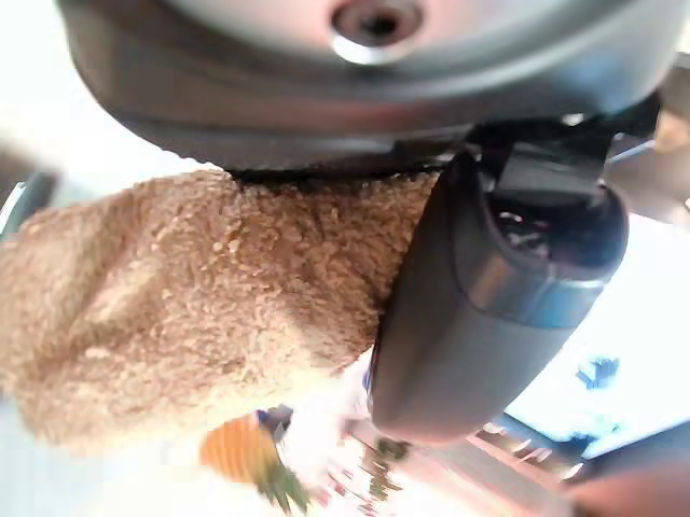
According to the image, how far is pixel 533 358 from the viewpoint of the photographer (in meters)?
0.06

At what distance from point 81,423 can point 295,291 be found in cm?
7.0

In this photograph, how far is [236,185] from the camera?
0.08 metres

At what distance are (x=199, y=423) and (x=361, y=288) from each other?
0.06 metres

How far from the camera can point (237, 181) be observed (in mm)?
77

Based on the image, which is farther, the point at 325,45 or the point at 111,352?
the point at 111,352

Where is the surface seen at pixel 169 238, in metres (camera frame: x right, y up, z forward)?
(-0.046, 0.008, 0.079)

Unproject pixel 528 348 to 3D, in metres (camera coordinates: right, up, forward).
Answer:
(0.032, -0.015, 0.062)

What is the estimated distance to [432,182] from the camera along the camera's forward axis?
75mm

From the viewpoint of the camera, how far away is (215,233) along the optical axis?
0.249ft

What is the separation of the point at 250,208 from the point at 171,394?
0.171ft

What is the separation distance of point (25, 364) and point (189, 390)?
4.4 centimetres

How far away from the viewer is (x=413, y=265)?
0.221ft

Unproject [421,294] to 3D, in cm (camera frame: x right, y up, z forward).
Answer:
(1.2, -0.5, 6.5)

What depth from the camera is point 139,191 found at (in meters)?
0.09

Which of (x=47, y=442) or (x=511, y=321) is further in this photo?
(x=47, y=442)

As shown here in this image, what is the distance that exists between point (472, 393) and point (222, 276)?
0.206 feet

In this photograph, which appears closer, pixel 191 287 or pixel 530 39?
pixel 530 39

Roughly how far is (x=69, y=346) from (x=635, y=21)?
0.412 ft

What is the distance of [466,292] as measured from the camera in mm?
57

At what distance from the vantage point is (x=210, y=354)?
7.9cm
